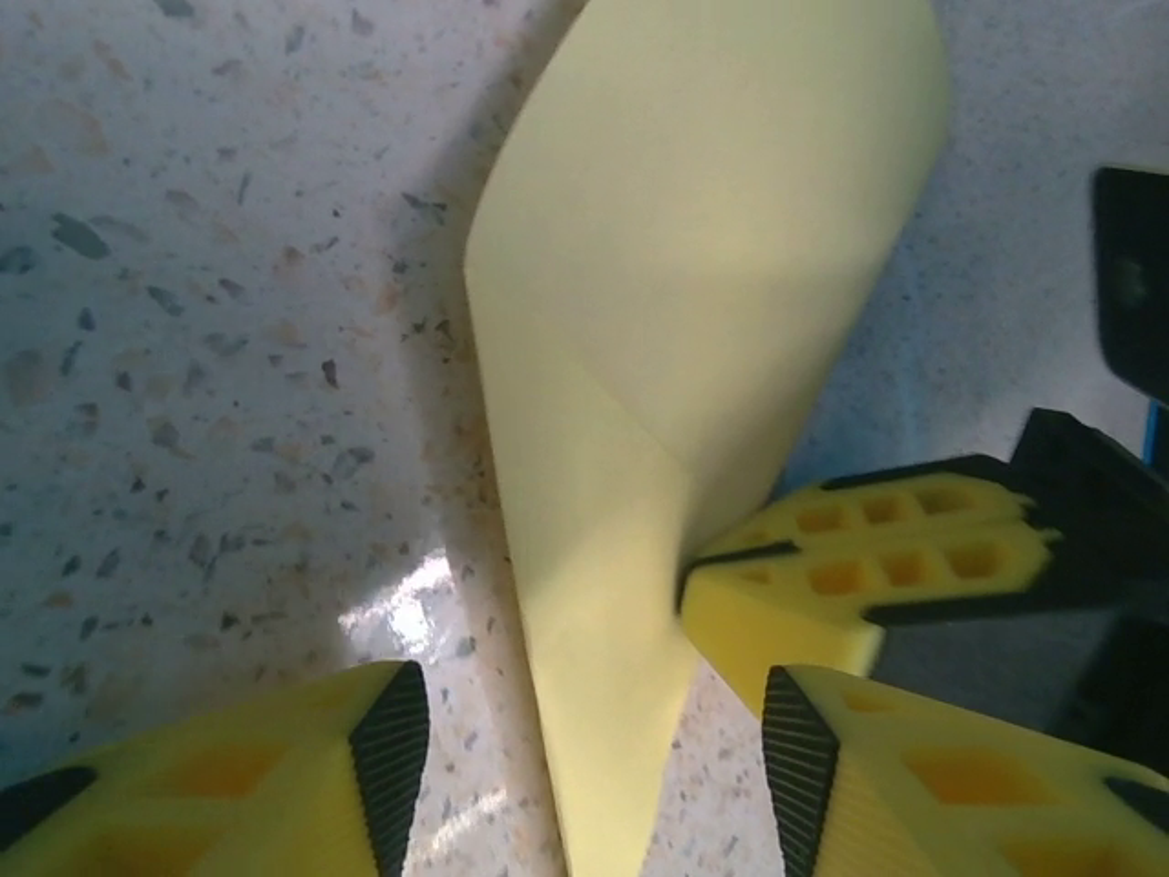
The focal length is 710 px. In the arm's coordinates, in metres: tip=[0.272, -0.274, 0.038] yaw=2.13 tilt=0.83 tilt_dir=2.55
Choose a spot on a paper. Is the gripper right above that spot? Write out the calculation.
Paper: pixel (696, 274)
Spot straight below the gripper: (472, 634)
Gap right in the picture ≈ 0.047 m
Gap up in the picture ≈ 0.057 m
Picture right, in the arm's axes = (cos(yaw), sin(yaw)) = (cos(2.13), sin(2.13)) = (-0.531, 0.848)
Picture up, in the arm's axes = (-sin(yaw), cos(yaw)) = (-0.848, -0.531)
Move = gap right * picture right + gap up * picture up = 0.047 * (-0.531, 0.848) + 0.057 * (-0.848, -0.531) = (-0.073, 0.010) m
Target = tip + move = (0.272, -0.274) + (-0.073, 0.010) = (0.199, -0.264) m
Length of the move = sqrt((-0.073)^2 + 0.010^2) = 0.074 m
Lined up (within 0.02 m)? 0.074 >= 0.02, so no
